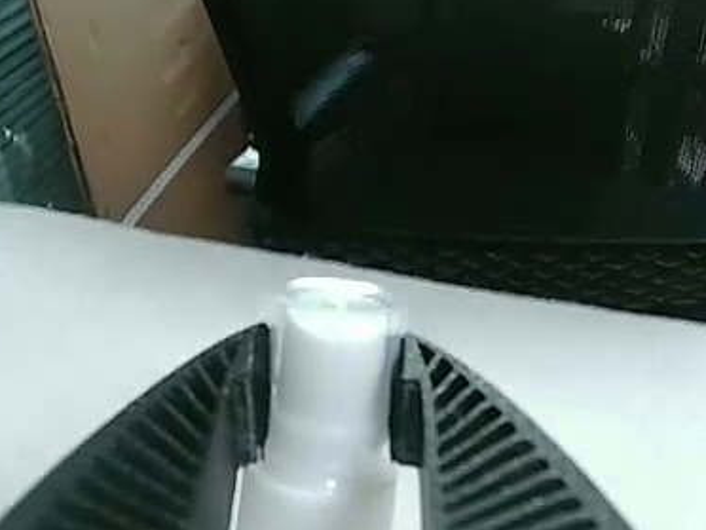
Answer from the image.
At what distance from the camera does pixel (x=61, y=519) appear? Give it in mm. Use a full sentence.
From the lens, pixel (x=61, y=519) is about 93 millimeters away.
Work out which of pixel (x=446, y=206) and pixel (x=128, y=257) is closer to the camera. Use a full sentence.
Between pixel (x=446, y=206) and pixel (x=128, y=257), the lens is nearest to pixel (x=128, y=257).
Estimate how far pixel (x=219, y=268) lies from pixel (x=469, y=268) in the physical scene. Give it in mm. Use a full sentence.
The distance of pixel (x=469, y=268) from pixel (x=219, y=268) is about 240 millimeters.
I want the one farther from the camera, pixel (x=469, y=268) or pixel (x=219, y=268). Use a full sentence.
As for pixel (x=469, y=268) and pixel (x=219, y=268), the farther away is pixel (x=469, y=268).
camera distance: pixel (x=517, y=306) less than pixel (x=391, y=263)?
yes
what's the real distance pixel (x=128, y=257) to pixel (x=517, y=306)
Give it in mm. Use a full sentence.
The distance separating pixel (x=128, y=257) and pixel (x=517, y=306) is roughly 215 millimeters.
